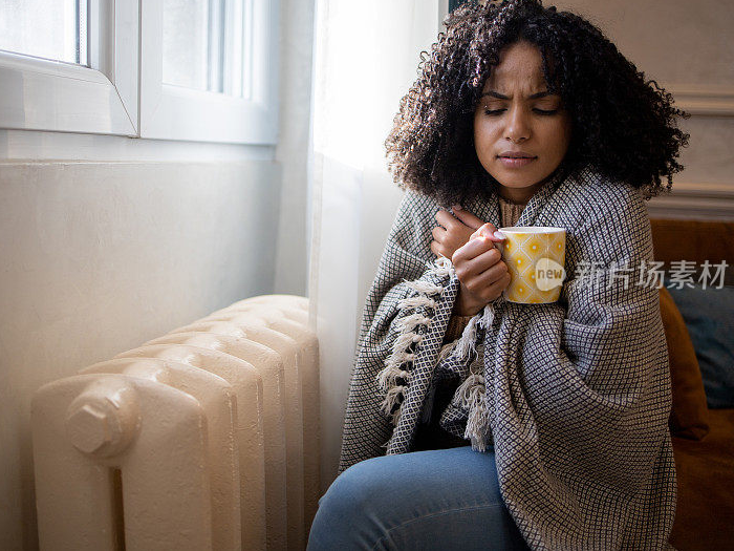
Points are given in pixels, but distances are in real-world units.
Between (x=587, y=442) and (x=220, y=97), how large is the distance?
3.15ft

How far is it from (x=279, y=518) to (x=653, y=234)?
3.62 ft

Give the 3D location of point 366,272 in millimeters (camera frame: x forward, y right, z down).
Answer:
(1220, -1, -6)

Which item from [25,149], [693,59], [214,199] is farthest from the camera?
[693,59]

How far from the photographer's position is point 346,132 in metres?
1.19

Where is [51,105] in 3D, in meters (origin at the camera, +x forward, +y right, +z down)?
(0.88, -0.41, -0.22)

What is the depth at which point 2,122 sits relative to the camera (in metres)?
0.80

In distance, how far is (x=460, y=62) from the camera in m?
1.03

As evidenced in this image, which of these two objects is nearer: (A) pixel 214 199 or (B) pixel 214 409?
(B) pixel 214 409

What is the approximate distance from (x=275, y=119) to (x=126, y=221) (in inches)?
26.2

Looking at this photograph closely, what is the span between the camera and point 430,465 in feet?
3.00

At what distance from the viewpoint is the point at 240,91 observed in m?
1.56

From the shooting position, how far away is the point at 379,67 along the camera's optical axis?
120cm

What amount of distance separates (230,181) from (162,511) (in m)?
0.79

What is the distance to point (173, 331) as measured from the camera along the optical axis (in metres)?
1.15

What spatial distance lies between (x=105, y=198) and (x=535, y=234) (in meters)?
0.62

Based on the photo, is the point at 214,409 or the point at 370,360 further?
the point at 370,360

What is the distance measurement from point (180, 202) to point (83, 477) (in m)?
0.57

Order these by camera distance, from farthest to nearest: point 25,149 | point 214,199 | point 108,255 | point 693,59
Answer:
point 693,59
point 214,199
point 108,255
point 25,149

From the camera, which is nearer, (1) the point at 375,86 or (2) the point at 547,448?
(2) the point at 547,448

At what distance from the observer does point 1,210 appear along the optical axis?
0.82 m

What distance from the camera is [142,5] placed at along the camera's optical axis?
1.08 m

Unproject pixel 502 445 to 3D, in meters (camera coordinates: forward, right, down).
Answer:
(0.88, 0.17, 0.22)
